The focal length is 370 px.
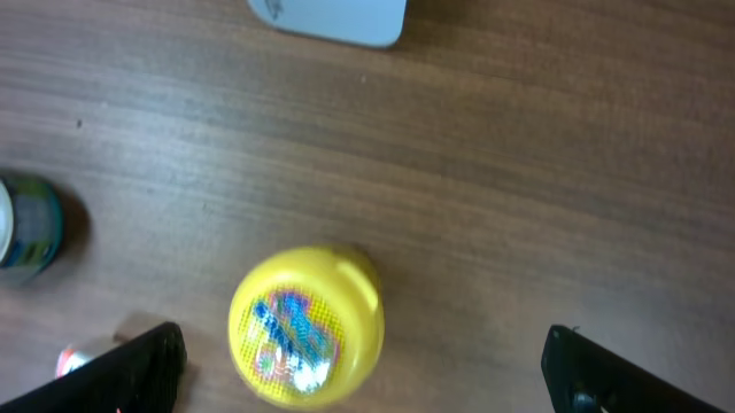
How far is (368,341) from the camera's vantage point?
128 millimetres

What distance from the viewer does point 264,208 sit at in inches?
8.93

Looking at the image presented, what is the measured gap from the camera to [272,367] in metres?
0.128

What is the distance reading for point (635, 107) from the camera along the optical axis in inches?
8.72

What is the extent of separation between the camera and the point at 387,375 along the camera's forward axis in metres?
0.217

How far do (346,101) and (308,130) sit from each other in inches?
1.15

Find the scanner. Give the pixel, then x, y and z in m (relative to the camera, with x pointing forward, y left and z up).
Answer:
[333,16], at (0.198, 0.016, 0.101)

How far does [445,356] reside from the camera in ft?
0.711

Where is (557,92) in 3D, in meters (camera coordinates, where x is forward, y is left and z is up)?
(0.224, -0.117, 0.069)

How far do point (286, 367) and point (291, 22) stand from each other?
0.185 meters

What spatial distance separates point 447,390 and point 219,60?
0.244m

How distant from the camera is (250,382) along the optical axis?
5.26 inches

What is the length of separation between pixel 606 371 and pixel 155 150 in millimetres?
249

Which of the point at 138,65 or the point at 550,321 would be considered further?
the point at 138,65

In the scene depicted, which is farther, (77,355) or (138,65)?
(138,65)

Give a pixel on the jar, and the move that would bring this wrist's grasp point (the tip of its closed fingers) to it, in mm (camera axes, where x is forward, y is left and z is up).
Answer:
(306, 326), offset (30, 19, -6)

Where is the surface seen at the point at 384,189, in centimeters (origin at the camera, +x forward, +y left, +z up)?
(22.4, -1.2, 0.9)

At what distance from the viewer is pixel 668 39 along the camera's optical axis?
22.3 cm
